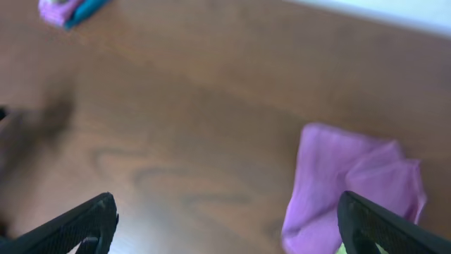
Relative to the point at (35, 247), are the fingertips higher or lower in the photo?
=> Higher.
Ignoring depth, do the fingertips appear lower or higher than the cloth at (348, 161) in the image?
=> Lower.
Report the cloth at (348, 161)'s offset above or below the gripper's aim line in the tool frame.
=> 14.4 centimetres down.
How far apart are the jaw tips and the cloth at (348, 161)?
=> Approximately 36.0 centimetres.
